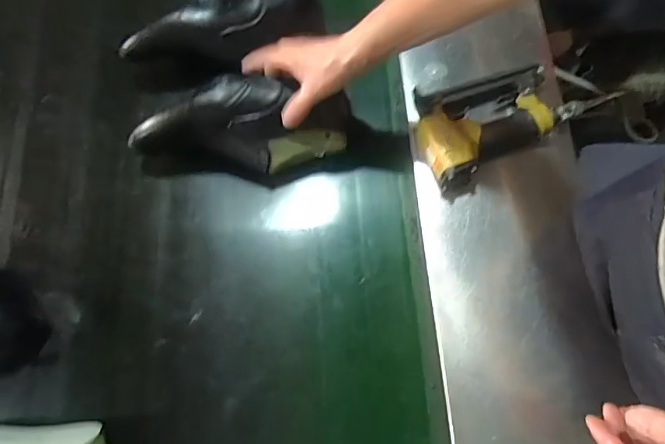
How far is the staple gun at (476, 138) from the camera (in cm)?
62.9
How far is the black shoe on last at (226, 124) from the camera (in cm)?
61.0
